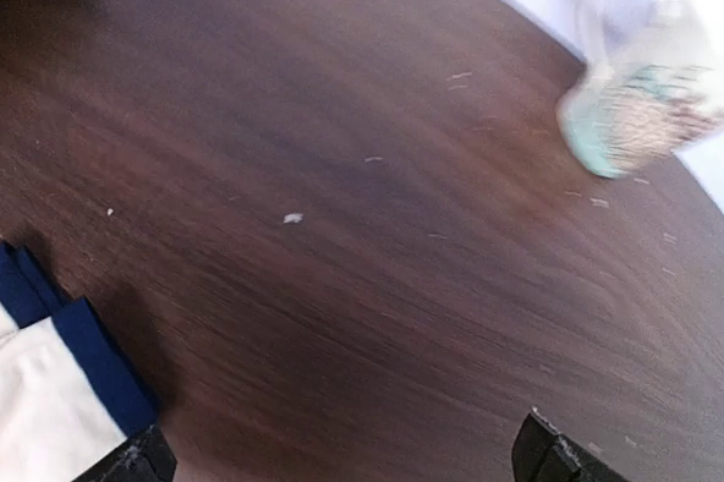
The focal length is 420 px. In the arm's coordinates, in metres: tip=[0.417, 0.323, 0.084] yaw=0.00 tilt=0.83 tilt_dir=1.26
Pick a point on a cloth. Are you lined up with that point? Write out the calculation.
Cloth: pixel (43, 395)
Where the gripper would land, going straight down: (291, 429)
Offset right in the picture ~ -0.095 m
Offset up in the picture ~ 0.007 m
Picture right, in the arm's axes = (cos(yaw), sin(yaw)) = (cos(0.00), sin(0.00)) = (1.000, 0.000)
Picture up, in the arm's axes = (-sin(yaw), cos(yaw)) = (0.000, 1.000)
Move = offset right * picture right + offset up * picture up = -0.095 * (1.000, 0.000) + 0.007 * (0.000, 1.000) = (-0.095, 0.007) m
New position = tip + move = (0.417, 0.323) + (-0.095, 0.007) = (0.322, 0.330) m
Length of the move = sqrt((-0.095)**2 + 0.007**2) = 0.095 m
Lined up (within 0.02 m)? 0.095 >= 0.02, so no
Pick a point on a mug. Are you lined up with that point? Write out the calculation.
Mug: pixel (646, 97)
Where the gripper would land, going straight down: (291, 429)
Offset right in the picture ~ 0.198 m
Offset up in the picture ~ 0.164 m
Picture right, in the arm's axes = (cos(yaw), sin(yaw)) = (cos(0.00), sin(0.00)) = (1.000, 0.000)
Picture up, in the arm's axes = (-sin(yaw), cos(yaw)) = (0.000, 1.000)
Move = offset right * picture right + offset up * picture up = 0.198 * (1.000, 0.000) + 0.164 * (0.000, 1.000) = (0.198, 0.164) m
New position = tip + move = (0.417, 0.323) + (0.198, 0.164) = (0.615, 0.487) m
Length of the move = sqrt(0.198**2 + 0.164**2) = 0.257 m
Lined up (within 0.02 m)? 0.257 >= 0.02, so no
